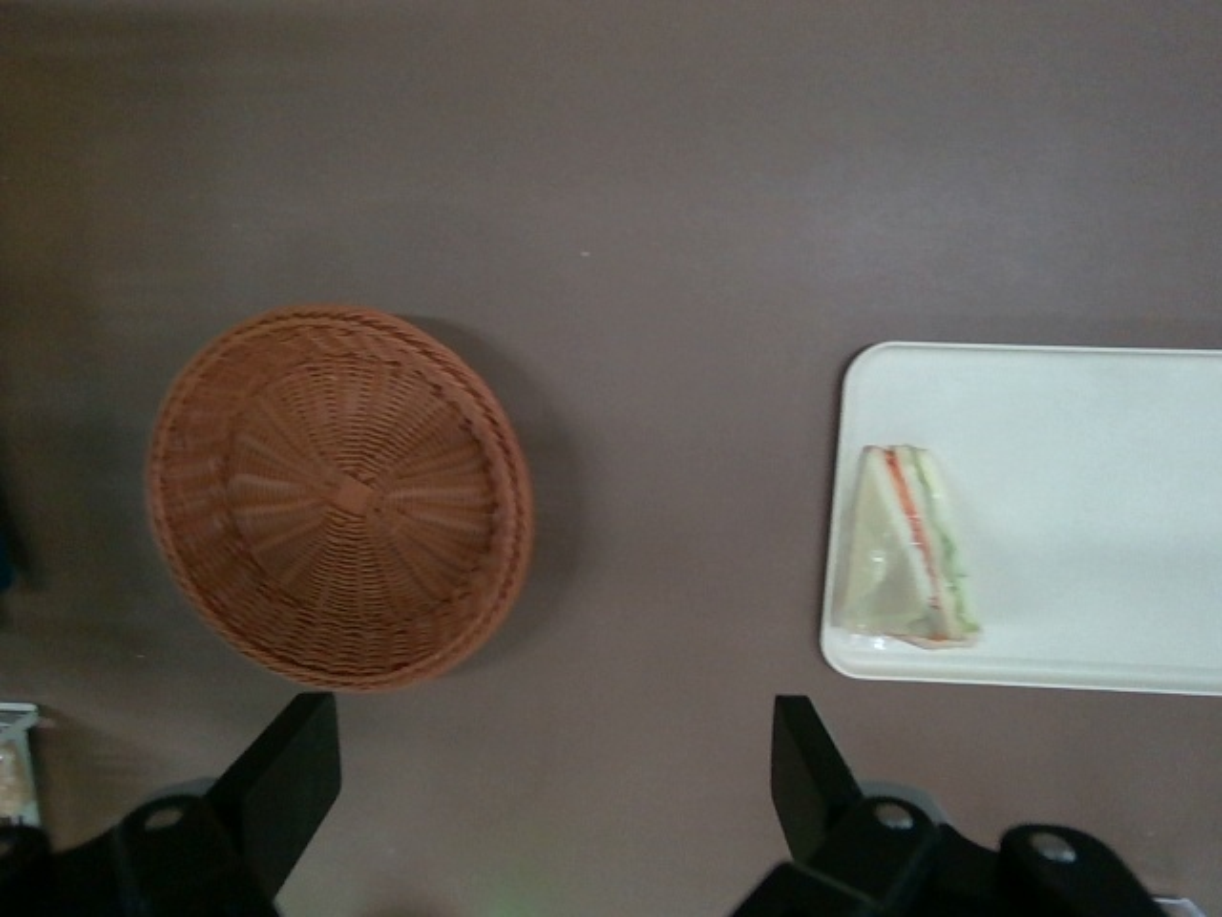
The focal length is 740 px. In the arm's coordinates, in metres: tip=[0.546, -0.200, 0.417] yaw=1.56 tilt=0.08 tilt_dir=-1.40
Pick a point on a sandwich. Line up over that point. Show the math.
Sandwich: pixel (911, 553)
Going straight down, the gripper lands at: (640, 439)
Error right in the image ≈ 0.189 m
Error up in the image ≈ -0.069 m
Image right, in the arm's axes = (cos(yaw), sin(yaw)) = (cos(1.56), sin(1.56)) = (0.011, 1.000)
Image up, in the arm's axes = (-sin(yaw), cos(yaw)) = (-1.000, 0.011)
Move = error right × image right + error up × image up = 0.189 × (0.011, 1.000) + (-0.069) × (-1.000, 0.011) = (0.071, 0.188) m
Target = tip + move = (0.546, -0.200) + (0.071, 0.188) = (0.617, -0.012) m
Distance to move = √(0.071² + 0.188²) = 0.201 m
Lined up before moving (within 0.02 m)? 0.201 ≥ 0.02, so no
